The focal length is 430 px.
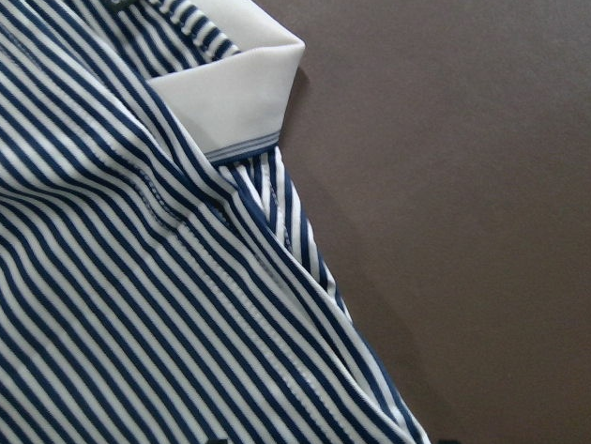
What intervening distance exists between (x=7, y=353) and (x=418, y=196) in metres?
0.171

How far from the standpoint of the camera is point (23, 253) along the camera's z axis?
0.172 meters

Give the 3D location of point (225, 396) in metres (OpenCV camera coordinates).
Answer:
(-0.026, 0.065, 0.161)

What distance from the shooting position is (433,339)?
0.539 ft

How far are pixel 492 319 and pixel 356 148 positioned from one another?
0.084m

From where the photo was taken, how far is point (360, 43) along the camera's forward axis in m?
0.182

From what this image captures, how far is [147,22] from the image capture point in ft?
0.592

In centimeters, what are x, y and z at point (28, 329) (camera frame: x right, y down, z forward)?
(-10.3, 4.2, 16.7)

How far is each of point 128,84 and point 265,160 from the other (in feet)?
0.203

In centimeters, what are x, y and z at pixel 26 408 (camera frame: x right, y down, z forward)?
(-10.2, 7.1, 16.4)

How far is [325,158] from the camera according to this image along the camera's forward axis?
176 mm

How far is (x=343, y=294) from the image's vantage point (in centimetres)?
16.8

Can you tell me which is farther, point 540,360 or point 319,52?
point 319,52

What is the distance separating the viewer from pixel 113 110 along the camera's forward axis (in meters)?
0.168

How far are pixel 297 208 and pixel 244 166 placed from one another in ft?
0.089

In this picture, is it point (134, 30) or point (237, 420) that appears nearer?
point (237, 420)

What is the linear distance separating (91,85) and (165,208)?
5.7 centimetres

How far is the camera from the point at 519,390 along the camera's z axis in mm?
160

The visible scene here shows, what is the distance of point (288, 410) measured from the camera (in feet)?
0.522

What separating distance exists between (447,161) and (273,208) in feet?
0.236
